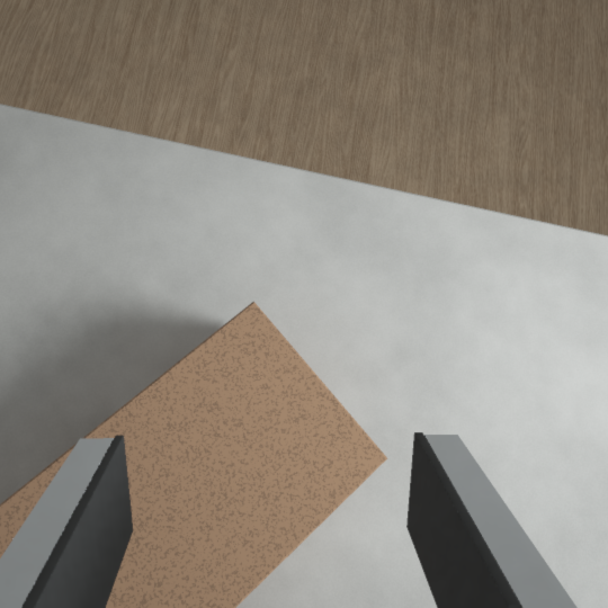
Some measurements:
(1) how far till the fingertips are even with the box at 196,479
Solution: 8.4 centimetres
(2) For this frame, decide whether the end effector is aligned with the box at 196,479 to within 3 centimetres.
Solution: Nope
